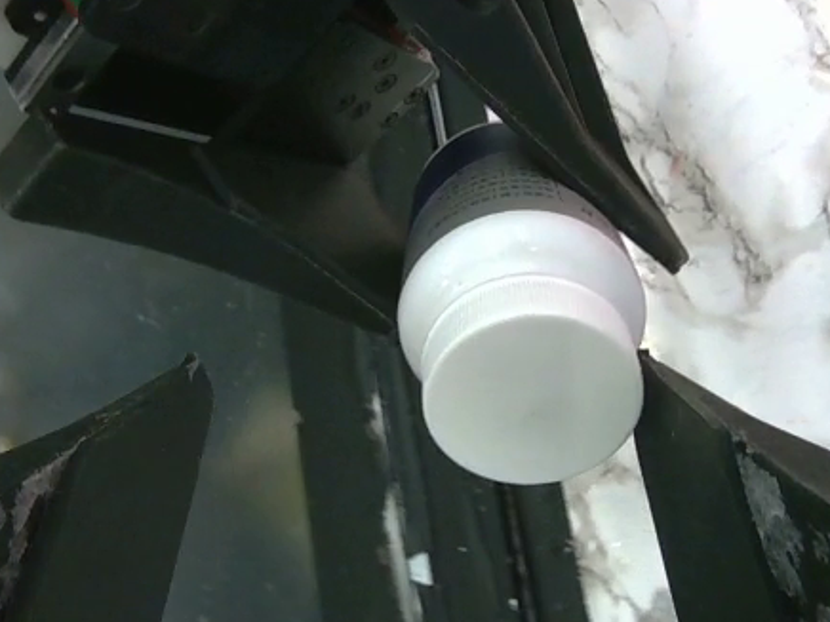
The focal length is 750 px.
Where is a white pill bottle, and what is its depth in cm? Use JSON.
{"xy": [522, 312], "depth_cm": 12.2}
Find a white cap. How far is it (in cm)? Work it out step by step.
Pixel: (530, 371)
Endpoints: (423, 394), (638, 363)
Span in the image = √((638 − 423)² + (394 − 363)²) = 217 px
Real span ≈ 3.7 cm
Distance from the camera = focal length × real span / span in the image = 750 × 3.7 / 217 = 12.8 cm
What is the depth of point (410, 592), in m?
0.397
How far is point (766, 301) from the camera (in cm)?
33.2
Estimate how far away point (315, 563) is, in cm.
42.9
